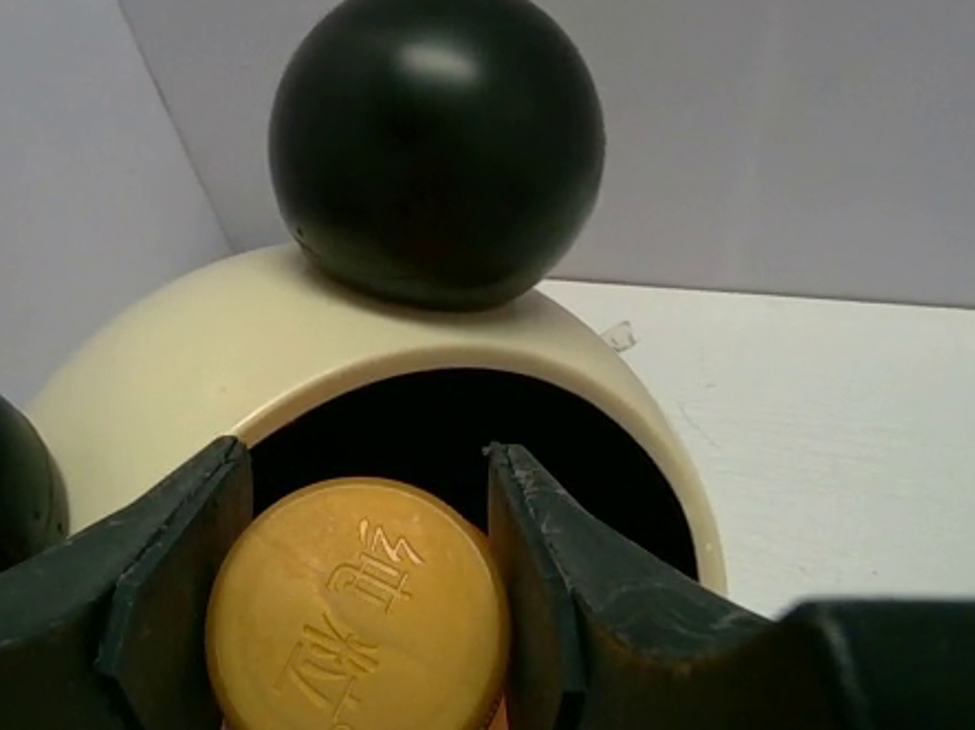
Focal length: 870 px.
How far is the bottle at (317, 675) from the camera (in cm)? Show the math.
True size ≈ 3.6 cm
Edge pixels: (214, 685), (506, 658)
Apparent size = √((506 - 214)² + (685 - 658)²) = 293 px
Distance = focal length × true size / apparent size = 870 × 3.6 / 293 = 10.7 cm
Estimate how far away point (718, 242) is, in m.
0.564
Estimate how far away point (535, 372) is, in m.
0.186
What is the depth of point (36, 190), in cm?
48.9
